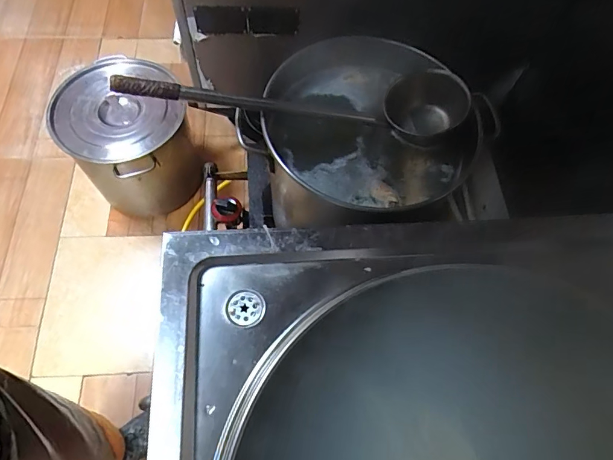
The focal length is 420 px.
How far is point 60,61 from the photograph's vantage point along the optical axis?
176.3cm

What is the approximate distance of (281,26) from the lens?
2.929 feet

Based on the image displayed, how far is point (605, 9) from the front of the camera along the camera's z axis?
887 millimetres

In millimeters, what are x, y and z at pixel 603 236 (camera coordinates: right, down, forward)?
(389, 9, 547)

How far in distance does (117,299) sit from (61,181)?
0.539 meters

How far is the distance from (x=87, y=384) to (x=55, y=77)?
4.203 ft

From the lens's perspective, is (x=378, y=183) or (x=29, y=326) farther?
(x=29, y=326)

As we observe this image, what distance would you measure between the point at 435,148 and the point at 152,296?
40.19 inches

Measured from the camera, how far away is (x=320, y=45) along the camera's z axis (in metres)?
0.827

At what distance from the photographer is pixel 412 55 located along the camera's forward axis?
81.0 cm

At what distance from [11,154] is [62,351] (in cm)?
80.3

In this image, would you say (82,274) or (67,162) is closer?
(82,274)

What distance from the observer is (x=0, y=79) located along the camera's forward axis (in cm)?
172.5

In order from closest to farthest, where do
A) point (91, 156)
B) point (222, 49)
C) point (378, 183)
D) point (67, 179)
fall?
point (378, 183) → point (222, 49) → point (91, 156) → point (67, 179)

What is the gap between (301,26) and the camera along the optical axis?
0.919m

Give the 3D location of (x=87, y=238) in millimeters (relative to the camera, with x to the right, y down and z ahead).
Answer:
(-745, 30, 1419)

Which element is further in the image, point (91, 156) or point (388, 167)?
point (91, 156)

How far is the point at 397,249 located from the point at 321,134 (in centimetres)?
30.4

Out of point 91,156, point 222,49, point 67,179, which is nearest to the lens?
point 222,49

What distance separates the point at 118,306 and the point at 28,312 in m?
0.259

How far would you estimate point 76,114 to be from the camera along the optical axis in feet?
3.960

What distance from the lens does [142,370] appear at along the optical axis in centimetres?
125.9

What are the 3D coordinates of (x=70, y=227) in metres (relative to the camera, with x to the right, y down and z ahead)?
(-0.810, -0.007, 1.434)
